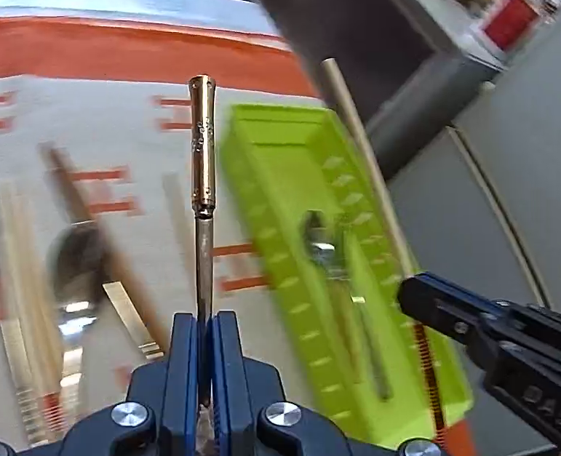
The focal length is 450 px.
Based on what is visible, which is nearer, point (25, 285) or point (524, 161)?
point (25, 285)

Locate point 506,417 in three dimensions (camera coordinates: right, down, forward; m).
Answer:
(0.398, 0.314, 0.644)

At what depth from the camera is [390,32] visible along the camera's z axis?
0.752 m

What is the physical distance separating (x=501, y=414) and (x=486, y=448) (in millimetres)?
76

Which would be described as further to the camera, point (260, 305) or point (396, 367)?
point (396, 367)

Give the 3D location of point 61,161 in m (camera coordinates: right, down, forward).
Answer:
(-0.159, -0.049, 0.297)

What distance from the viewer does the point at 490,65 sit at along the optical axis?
68.1 cm

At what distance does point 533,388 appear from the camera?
0.122 m

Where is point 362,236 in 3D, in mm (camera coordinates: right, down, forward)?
(75, 7, 404)

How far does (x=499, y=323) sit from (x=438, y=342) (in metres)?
0.197

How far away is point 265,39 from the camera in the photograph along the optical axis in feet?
1.748

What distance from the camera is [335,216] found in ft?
1.361

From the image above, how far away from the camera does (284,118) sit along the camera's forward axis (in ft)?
1.315

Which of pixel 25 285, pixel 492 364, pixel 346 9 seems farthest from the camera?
pixel 346 9

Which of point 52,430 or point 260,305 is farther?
point 260,305

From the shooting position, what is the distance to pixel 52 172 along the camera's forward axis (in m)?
0.289

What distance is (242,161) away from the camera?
35.0 cm

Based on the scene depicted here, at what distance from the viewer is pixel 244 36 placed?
0.510 metres

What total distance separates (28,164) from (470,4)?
92.5 cm

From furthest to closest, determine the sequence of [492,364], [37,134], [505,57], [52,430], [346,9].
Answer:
[346,9] → [505,57] → [37,134] → [52,430] → [492,364]

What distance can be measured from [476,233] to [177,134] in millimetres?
526

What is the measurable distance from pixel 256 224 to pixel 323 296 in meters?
0.079

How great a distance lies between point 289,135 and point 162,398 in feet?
1.189
